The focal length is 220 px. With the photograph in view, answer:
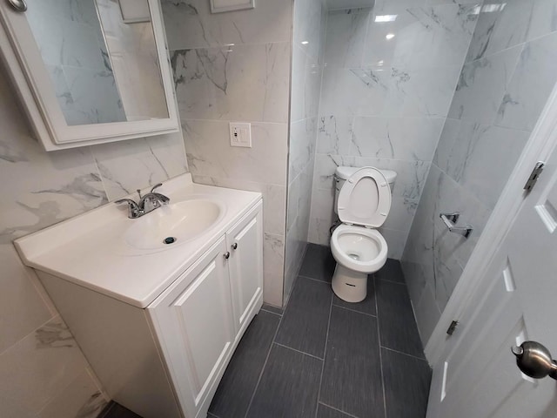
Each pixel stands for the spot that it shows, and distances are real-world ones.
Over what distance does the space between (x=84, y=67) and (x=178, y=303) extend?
2.90 feet

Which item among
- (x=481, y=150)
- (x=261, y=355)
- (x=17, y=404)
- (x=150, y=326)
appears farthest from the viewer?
(x=261, y=355)

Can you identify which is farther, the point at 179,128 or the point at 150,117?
the point at 179,128

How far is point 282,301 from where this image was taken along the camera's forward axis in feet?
5.08

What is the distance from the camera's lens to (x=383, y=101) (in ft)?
5.28

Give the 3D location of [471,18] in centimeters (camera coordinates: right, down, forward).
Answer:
(113, -112, 131)

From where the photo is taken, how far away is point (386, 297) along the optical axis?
1665mm

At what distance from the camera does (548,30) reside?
772 millimetres

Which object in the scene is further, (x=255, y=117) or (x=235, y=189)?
(x=235, y=189)

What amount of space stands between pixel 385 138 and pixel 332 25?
2.81ft

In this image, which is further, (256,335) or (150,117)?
(256,335)

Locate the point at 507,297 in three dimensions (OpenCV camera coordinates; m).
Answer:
(0.70, 0.27, 0.68)

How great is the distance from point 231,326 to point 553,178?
1.33 metres

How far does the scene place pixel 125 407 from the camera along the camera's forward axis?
1032mm

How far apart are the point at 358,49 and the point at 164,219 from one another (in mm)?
1651

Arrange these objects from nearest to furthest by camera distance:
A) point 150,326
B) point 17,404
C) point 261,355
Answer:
point 150,326
point 17,404
point 261,355

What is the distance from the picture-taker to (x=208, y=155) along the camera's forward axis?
1286mm

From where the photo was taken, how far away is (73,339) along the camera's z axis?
87 cm

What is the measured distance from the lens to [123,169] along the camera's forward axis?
38.5 inches

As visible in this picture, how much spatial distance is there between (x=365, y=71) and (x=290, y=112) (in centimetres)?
93

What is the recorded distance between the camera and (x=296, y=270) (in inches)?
71.9

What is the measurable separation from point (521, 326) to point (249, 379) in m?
1.14

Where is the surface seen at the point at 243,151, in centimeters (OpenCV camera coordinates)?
(-19, -31, 121)
